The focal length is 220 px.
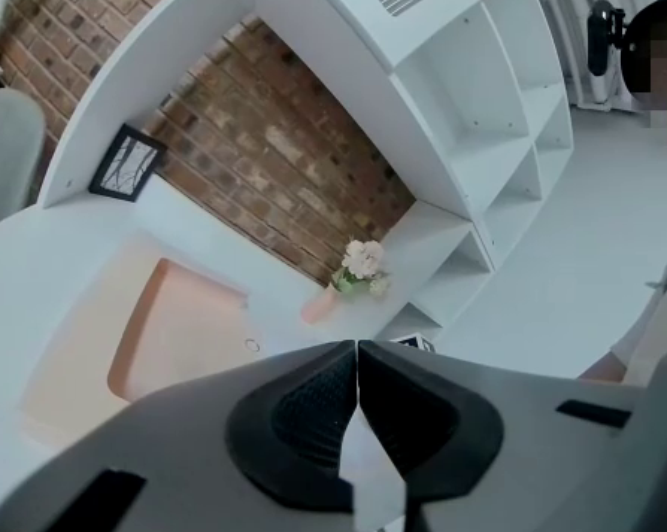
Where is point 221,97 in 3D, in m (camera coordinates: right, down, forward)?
(-0.293, -0.408, 0.444)

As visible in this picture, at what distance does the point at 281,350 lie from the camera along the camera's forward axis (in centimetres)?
47.0

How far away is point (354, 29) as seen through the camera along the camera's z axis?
8.58 inches

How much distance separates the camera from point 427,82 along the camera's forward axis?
50.3 centimetres

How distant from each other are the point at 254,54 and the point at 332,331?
0.798 metres

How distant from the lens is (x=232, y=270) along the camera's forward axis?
0.591 m

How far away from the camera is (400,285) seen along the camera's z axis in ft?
1.927

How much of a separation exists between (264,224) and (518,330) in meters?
0.849

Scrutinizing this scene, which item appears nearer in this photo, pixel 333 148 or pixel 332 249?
pixel 333 148

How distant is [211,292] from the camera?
41.7cm

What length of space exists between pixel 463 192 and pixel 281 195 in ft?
1.597

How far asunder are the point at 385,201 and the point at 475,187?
0.308 meters

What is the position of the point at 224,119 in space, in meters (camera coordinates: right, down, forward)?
(-0.287, -0.360, 0.476)

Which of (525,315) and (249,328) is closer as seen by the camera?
(249,328)

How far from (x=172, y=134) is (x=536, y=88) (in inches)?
45.99

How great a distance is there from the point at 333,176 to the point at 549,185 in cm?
82.4

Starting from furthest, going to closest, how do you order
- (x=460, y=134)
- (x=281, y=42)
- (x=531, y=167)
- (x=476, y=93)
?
(x=460, y=134)
(x=531, y=167)
(x=476, y=93)
(x=281, y=42)

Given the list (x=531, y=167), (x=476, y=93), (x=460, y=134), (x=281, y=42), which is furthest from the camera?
(x=460, y=134)

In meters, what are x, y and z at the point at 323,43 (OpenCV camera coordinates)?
(-0.030, -0.403, 0.296)

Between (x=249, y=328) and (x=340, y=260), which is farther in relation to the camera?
(x=340, y=260)

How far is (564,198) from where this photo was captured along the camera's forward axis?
720 millimetres

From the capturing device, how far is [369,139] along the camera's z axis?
24.28 inches

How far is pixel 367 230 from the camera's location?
30.92 inches
